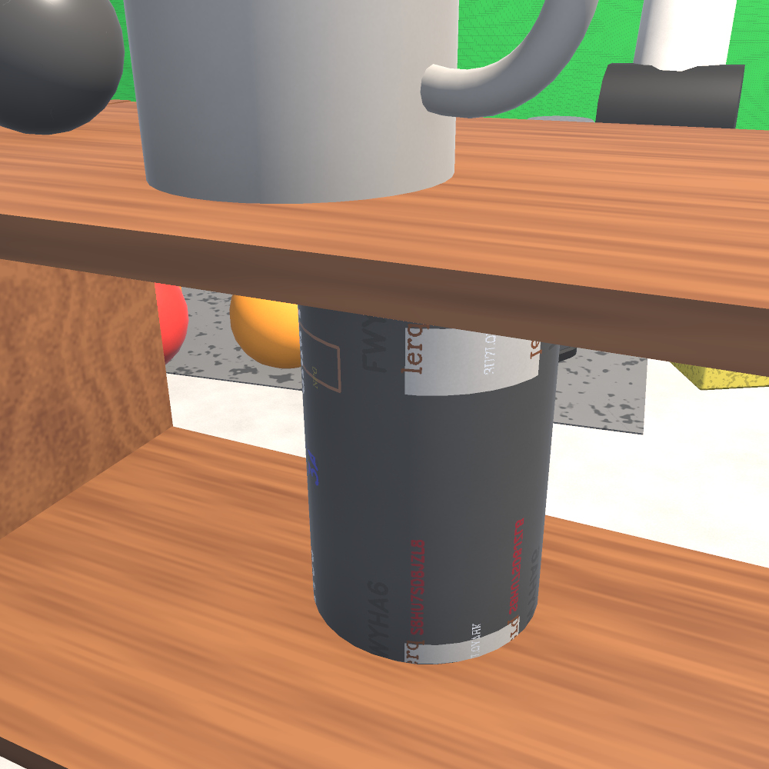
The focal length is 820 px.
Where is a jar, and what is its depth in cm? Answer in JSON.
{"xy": [424, 481], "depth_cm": 24.4}
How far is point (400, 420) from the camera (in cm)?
23.7
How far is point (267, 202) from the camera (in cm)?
17.3
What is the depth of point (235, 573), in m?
0.33
